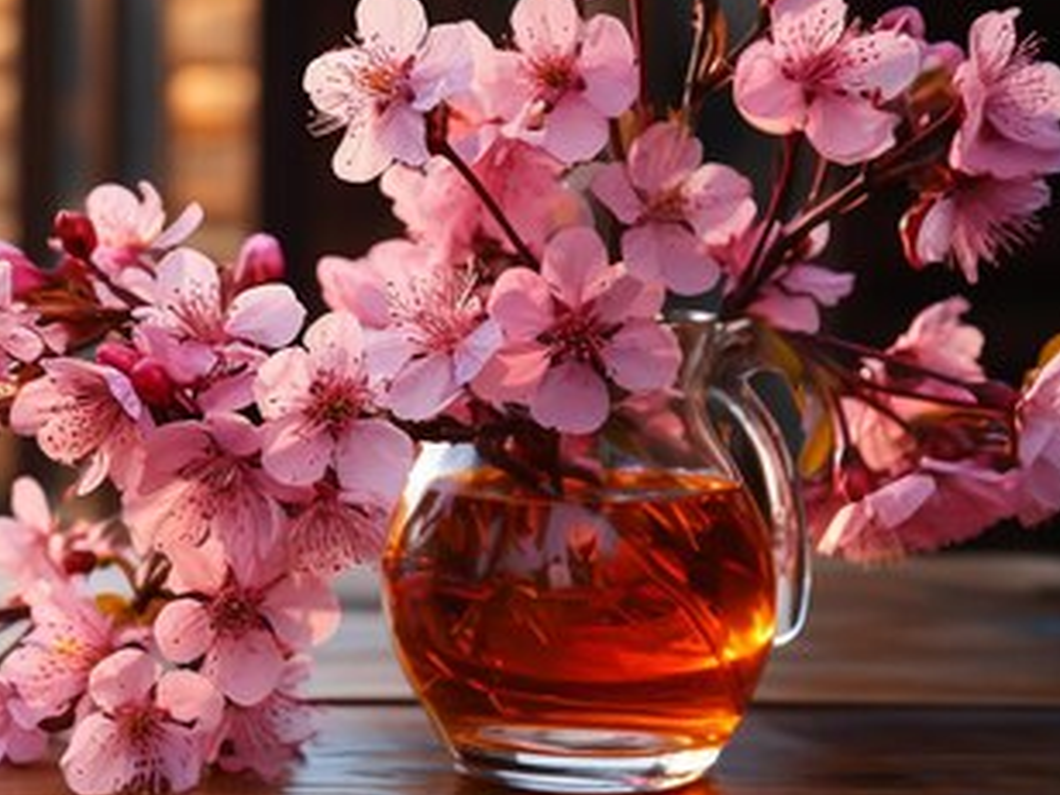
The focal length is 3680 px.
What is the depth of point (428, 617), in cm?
83.5
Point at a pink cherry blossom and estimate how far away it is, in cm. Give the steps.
Pixel: (576, 335)
Edges: (528, 407), (624, 270)
Size in pixels = √((624 − 528)² + (407 − 270)²) = 167 px
True size ≈ 3.7 cm
Depth = focal length × true size / size in pixels = 3680 × 3.7 / 167 = 81.5 cm
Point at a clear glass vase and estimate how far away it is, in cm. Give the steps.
Pixel: (603, 583)
Edges: (445, 741), (772, 418)
Size in pixels = √((772 − 445)² + (741 − 418)²) = 460 px
True size ≈ 10.4 cm
Depth = focal length × true size / size in pixels = 3680 × 10.4 / 460 = 83.2 cm
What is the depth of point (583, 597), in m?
0.815
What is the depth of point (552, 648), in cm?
82.0
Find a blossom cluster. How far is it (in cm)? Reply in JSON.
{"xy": [445, 311], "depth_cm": 79.9}
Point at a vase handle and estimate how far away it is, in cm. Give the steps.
Pixel: (776, 500)
Edges: (745, 376), (800, 631)
Size in pixels = √((800 − 745)² + (631 − 376)²) = 261 px
True size ≈ 6.0 cm
Depth = focal length × true size / size in pixels = 3680 × 6.0 / 261 = 84.6 cm
